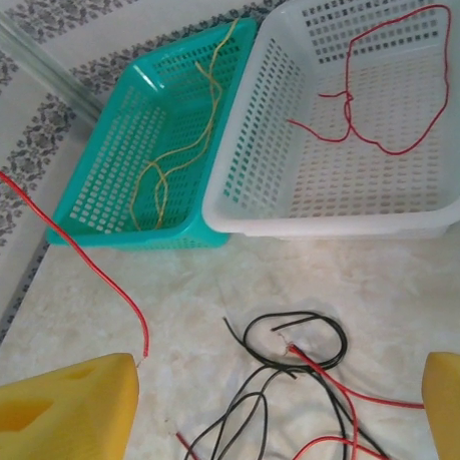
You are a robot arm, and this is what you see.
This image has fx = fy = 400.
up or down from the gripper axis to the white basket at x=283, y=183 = Down.
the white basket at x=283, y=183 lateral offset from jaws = Right by 0.008 meters.
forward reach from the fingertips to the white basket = 0.401 meters.
